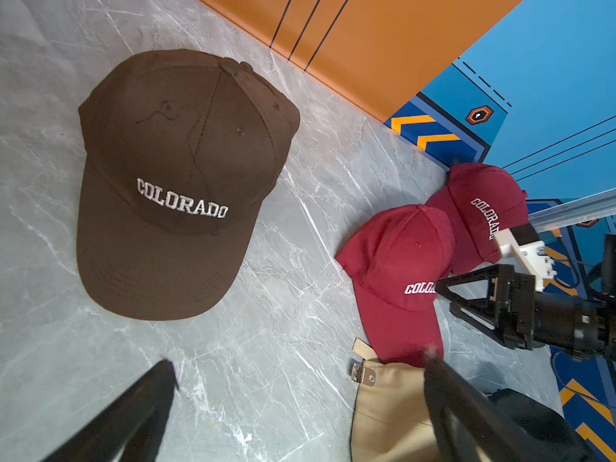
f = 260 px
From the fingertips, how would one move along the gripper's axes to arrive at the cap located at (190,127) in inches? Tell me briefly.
Roughly 3.3 in to the left, 2.5 in up and 5.7 in forward.

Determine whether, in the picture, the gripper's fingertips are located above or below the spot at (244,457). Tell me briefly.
The gripper's fingertips appear above the spot at (244,457) in the picture.

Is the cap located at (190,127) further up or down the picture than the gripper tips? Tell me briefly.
The cap located at (190,127) is further up in the picture.

